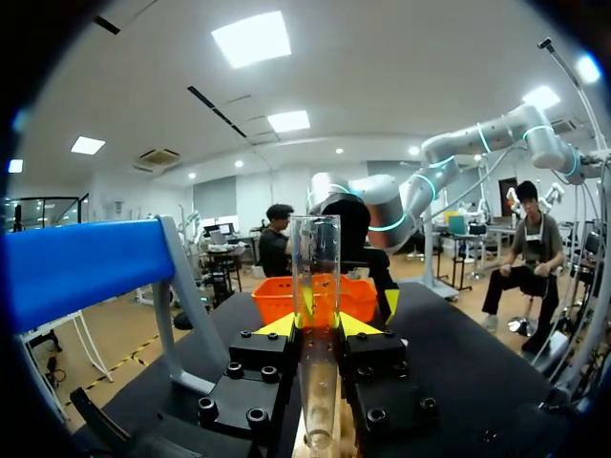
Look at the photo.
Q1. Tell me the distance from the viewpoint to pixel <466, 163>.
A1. ~4.621 meters

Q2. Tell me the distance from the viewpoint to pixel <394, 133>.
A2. ~3.444 meters

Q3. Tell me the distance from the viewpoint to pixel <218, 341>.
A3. ~0.202 meters

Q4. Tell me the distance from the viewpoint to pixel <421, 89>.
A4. ~1.833 meters

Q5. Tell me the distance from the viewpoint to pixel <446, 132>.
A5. ~3.023 meters

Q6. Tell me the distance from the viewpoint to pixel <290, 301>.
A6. ~0.427 meters

